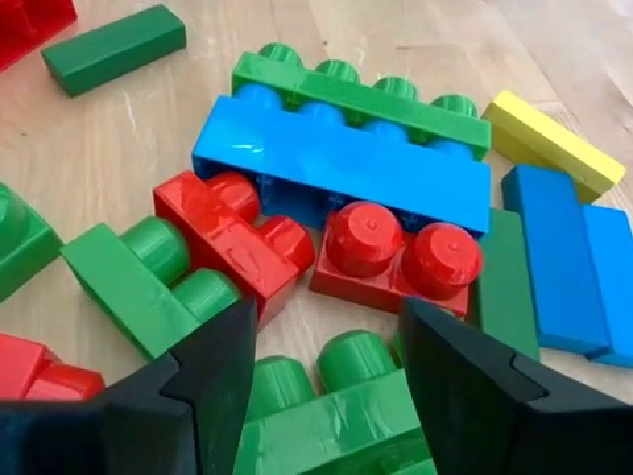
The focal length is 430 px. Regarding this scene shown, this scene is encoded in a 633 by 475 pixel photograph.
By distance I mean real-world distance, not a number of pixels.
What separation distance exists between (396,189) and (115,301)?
0.117 metres

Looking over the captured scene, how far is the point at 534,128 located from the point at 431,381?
18.4 centimetres

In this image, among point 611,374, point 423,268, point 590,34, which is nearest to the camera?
point 423,268

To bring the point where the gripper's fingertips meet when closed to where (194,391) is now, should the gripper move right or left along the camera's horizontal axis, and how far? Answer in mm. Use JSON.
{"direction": "left", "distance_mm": 21}

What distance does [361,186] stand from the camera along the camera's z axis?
18.0 cm

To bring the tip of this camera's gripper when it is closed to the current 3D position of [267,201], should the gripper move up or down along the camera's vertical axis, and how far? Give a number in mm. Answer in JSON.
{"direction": "up", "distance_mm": 36}

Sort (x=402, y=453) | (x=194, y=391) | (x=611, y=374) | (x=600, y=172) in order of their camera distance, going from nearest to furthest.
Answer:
1. (x=194, y=391)
2. (x=402, y=453)
3. (x=611, y=374)
4. (x=600, y=172)

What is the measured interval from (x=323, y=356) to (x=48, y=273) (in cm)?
11.9

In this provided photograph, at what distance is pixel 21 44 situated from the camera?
0.742 feet

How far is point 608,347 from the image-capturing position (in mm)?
180

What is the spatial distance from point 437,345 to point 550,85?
10.41 inches

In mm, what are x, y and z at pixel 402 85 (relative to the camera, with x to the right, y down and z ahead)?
(43, -76, 219)

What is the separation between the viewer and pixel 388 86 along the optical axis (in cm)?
21.8

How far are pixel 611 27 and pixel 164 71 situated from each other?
0.322 m

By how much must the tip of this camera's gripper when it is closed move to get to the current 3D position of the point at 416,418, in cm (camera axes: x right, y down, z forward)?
(2.8, 3.9, 2.9)

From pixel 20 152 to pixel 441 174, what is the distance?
0.650 feet

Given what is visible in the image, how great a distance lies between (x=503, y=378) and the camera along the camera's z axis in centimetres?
6.7

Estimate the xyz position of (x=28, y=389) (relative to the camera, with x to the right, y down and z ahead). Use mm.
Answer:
(-89, 47, 125)

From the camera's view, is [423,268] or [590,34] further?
[590,34]

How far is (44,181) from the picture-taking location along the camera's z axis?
0.192 m

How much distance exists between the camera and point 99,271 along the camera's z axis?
0.146 meters

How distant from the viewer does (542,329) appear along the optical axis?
7.06 inches

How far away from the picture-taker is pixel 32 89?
0.218 meters

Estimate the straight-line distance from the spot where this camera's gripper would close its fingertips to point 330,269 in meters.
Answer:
0.063

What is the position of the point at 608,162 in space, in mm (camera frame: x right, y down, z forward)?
(144, -37, 221)

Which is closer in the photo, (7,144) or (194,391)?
(194,391)

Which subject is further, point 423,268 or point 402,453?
point 423,268
